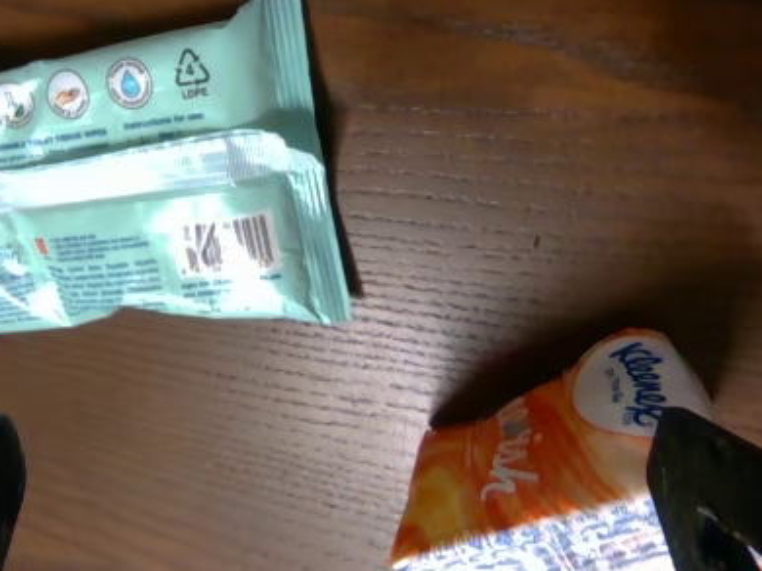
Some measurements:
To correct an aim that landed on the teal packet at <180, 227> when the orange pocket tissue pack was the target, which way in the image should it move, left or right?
right
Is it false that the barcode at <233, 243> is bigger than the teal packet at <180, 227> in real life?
yes
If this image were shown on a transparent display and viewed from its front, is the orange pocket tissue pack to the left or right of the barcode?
right
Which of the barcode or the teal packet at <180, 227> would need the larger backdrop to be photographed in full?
the teal packet
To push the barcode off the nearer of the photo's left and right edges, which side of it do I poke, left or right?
right
